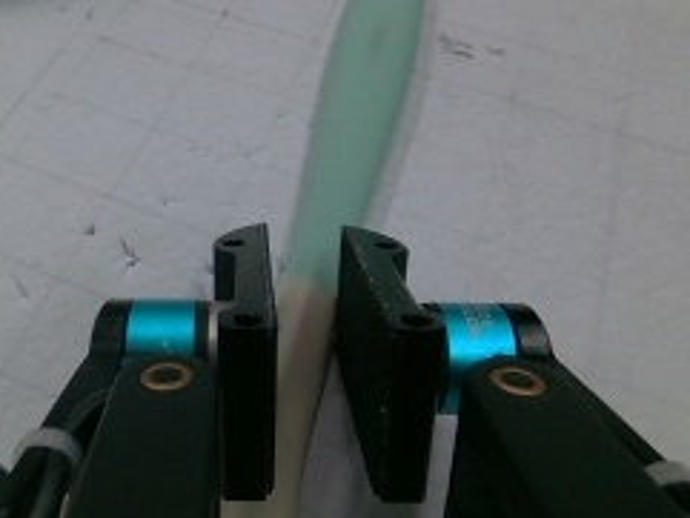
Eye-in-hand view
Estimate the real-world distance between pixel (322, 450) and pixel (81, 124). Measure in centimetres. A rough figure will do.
9
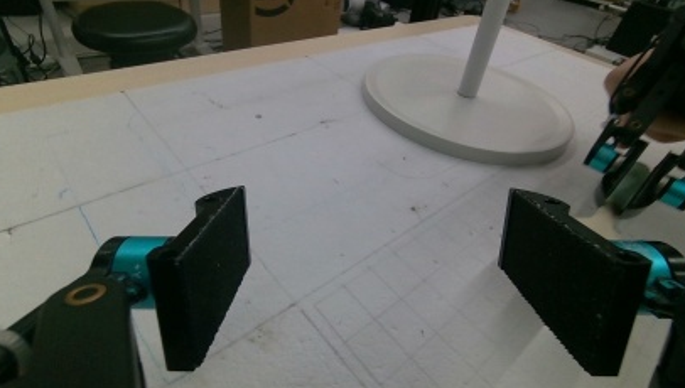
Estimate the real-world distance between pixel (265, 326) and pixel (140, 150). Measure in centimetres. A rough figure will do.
16
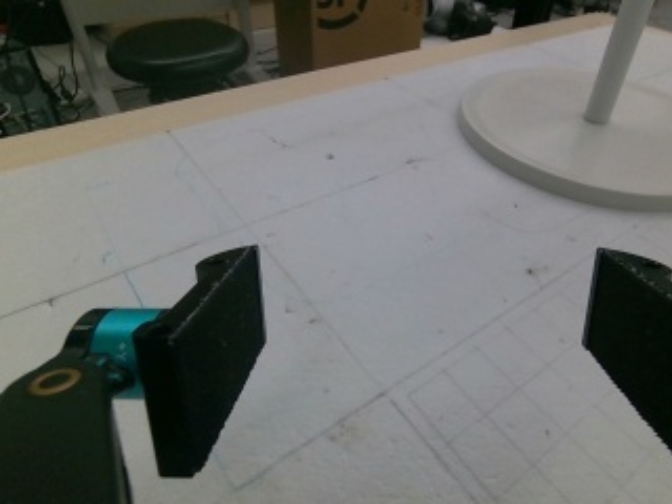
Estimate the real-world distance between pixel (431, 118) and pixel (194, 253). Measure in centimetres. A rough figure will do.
22
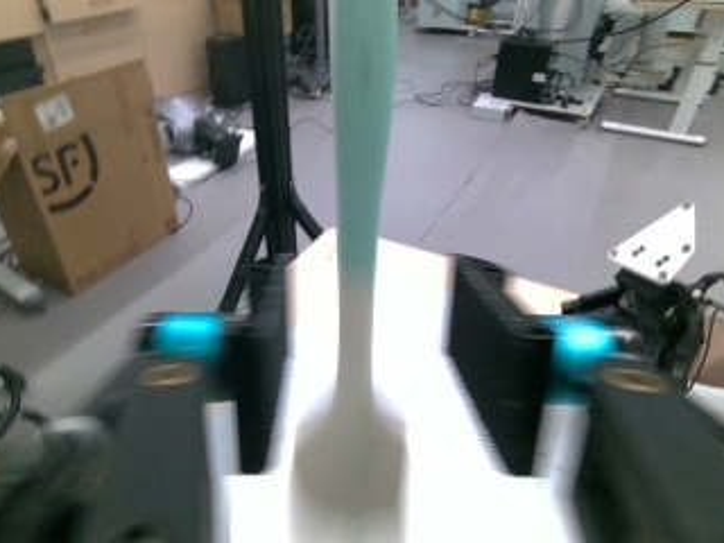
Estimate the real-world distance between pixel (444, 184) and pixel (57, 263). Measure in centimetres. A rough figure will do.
162
